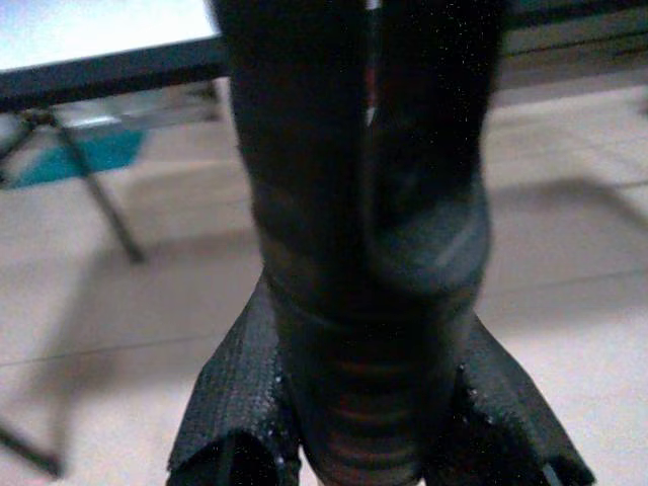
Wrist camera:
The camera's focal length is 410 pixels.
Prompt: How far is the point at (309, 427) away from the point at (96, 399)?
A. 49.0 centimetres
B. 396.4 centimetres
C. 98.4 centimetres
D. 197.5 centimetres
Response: C. 98.4 centimetres

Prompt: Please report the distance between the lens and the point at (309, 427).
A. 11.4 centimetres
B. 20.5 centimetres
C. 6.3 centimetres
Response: C. 6.3 centimetres

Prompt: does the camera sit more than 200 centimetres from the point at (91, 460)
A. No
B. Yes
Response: A. No

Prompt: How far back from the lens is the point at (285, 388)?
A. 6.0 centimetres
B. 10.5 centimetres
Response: A. 6.0 centimetres

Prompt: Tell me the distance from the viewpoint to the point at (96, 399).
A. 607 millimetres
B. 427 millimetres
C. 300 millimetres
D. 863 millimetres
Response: D. 863 millimetres

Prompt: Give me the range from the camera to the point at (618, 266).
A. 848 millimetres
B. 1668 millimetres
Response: A. 848 millimetres

